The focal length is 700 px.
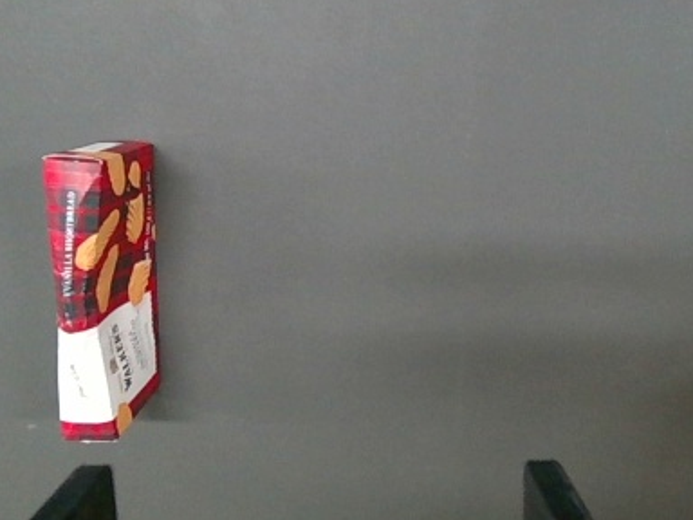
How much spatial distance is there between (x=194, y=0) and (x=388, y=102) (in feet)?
0.525

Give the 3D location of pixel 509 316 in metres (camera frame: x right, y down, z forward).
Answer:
(0.133, 0.046, 0.569)

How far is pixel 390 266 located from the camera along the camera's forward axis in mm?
559

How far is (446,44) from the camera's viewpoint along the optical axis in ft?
1.683

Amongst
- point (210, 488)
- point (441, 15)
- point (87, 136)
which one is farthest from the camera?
point (210, 488)

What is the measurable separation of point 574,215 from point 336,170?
0.191 m

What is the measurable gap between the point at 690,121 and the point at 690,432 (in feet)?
0.874

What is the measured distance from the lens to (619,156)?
0.533 m

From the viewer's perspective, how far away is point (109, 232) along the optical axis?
472mm

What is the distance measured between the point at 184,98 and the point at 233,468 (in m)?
0.312

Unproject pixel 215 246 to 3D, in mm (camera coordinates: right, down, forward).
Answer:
(-103, -11, 556)

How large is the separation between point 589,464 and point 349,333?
250 millimetres

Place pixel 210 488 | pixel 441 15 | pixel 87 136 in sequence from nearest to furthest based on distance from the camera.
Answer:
pixel 441 15 → pixel 87 136 → pixel 210 488

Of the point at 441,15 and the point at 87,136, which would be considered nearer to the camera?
the point at 441,15

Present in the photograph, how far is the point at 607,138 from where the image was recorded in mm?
530

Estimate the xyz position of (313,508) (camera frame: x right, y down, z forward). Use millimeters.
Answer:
(-29, 217, 618)

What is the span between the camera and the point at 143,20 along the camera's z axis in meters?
0.511

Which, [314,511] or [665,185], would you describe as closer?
[665,185]

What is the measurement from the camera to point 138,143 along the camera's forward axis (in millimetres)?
528

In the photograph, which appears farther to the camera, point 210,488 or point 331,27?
point 210,488

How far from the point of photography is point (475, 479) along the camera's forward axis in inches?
24.02

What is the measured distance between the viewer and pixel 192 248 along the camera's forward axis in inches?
21.89

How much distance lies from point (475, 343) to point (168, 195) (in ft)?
0.895
